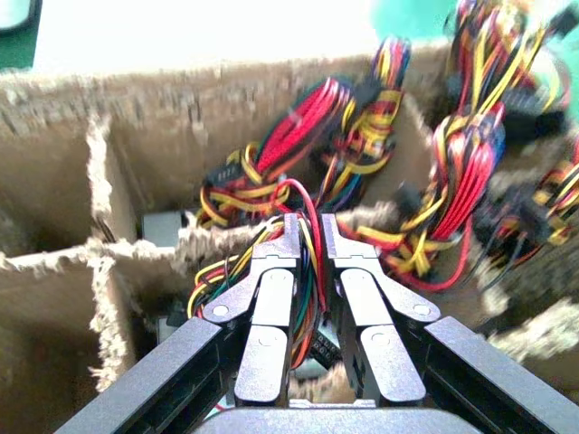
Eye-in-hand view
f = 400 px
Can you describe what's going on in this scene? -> A gripper is reaching down over a worn cardboard container split into compartments by ragged dividers. Bundles of red, yellow and black wires sit in several of the compartments, and some other compartments look empty. The background at the top is very bright, with patches of green.
How far do you reckon the surface at [313, 116] is from the ragged cardboard divider seen at [104, 181]? [meters] -> 0.126 meters
Report the depth value at the ragged cardboard divider seen at [104, 181]. [meters] -> 0.190 meters
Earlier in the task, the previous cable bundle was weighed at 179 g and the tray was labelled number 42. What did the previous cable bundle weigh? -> 179 g
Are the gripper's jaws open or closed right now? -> Nearly closed, with a narrow gap
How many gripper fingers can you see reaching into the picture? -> There are two gripper fingers.
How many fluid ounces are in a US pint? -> 16 fluid ounces
